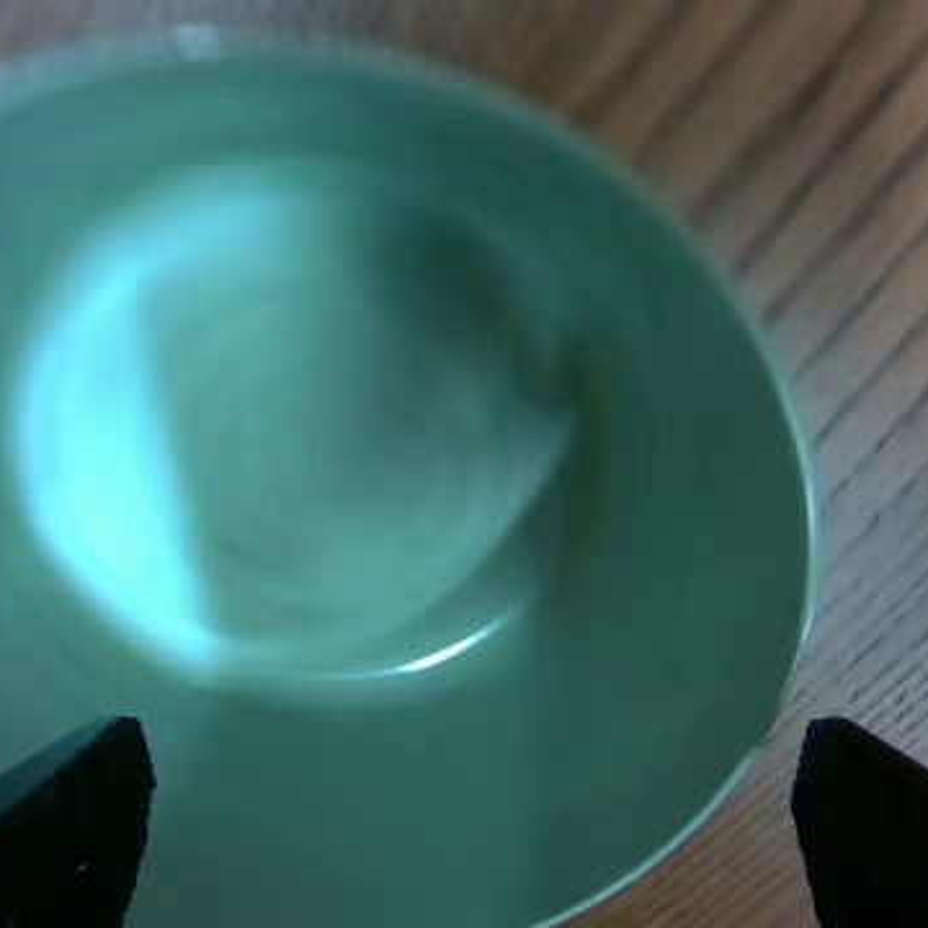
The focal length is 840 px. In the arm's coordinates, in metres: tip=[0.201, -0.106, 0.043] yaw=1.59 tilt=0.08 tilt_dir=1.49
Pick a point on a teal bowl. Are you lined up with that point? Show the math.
Teal bowl: at (241, 421)
Spot straight below the gripper: (436, 540)
Gap right in the picture ≈ -0.031 m
Gap up in the picture ≈ 0.022 m
Picture right, in the arm's axes = (cos(yaw), sin(yaw)) = (cos(1.59), sin(1.59)) = (-0.019, 1.000)
Picture up, in the arm's axes = (-sin(yaw), cos(yaw)) = (-1.000, -0.019)
Move = gap right × picture right + gap up × picture up = -0.031 × (-0.019, 1.000) + 0.022 × (-1.000, -0.019) = (-0.021, -0.031) m
Target = tip + move = (0.201, -0.106) + (-0.021, -0.031) = (0.180, -0.137) m
Distance to move = √((-0.021)² + (-0.031)²) = 0.037 m
Lined up (within 0.02 m)? 0.037 ≥ 0.02, so no
